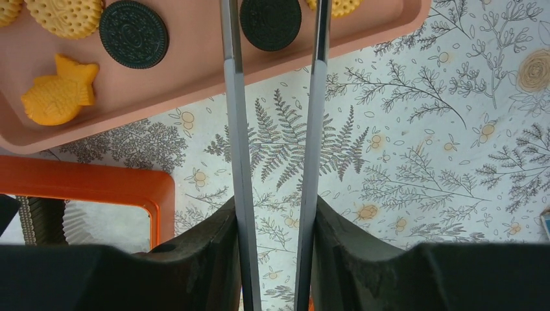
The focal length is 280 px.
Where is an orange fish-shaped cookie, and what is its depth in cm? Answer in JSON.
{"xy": [54, 100], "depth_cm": 20.6}
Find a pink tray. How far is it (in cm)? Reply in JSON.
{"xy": [136, 93], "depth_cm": 22.8}
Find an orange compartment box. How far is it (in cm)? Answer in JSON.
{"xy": [43, 178], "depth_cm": 22.8}
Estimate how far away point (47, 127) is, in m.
0.229
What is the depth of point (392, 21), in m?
0.220
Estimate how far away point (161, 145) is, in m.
0.263
